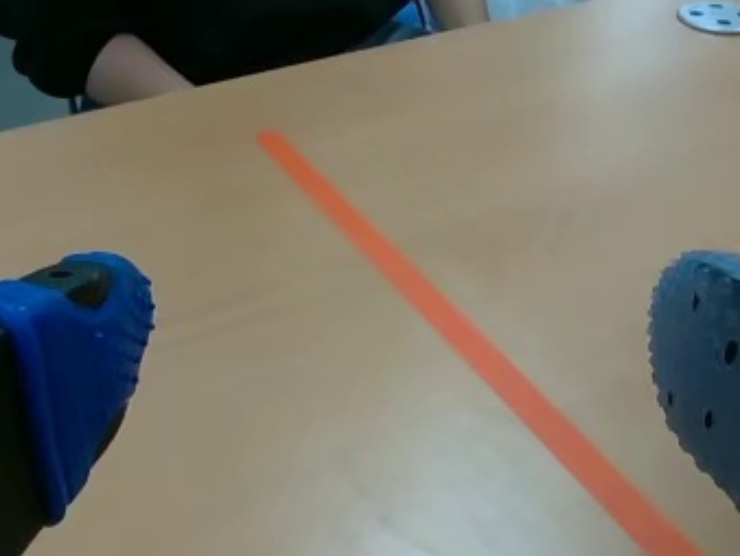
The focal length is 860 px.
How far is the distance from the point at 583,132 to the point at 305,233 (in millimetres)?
257

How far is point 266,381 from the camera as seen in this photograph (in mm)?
512

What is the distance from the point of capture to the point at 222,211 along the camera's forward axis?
648mm

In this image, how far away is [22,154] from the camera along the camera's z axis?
2.393 feet

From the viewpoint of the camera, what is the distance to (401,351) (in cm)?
52.9

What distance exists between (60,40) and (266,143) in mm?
317

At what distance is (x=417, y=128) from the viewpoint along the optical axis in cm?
73.8

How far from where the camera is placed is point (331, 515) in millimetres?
433

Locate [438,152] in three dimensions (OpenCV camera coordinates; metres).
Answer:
(0.056, -0.104, 0.707)

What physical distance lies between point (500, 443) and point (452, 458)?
0.029m

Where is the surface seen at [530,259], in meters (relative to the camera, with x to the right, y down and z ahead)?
(0.109, -0.013, 0.590)

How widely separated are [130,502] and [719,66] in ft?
2.164

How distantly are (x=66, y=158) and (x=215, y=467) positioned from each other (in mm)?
376

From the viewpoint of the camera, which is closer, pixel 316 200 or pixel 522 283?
pixel 522 283

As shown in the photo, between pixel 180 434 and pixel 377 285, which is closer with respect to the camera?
pixel 180 434

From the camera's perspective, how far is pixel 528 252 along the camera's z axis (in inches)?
23.41

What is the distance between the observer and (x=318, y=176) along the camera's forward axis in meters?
0.685

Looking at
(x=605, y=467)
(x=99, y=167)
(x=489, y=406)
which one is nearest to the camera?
(x=605, y=467)

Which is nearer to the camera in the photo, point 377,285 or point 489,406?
point 489,406

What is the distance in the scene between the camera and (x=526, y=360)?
0.516 m

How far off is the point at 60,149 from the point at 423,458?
1.484 feet

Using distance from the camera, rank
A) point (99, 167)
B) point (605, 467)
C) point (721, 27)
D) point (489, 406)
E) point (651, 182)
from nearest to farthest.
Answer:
point (605, 467), point (489, 406), point (651, 182), point (99, 167), point (721, 27)

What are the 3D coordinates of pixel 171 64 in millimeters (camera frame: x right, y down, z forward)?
(-222, -239, 947)
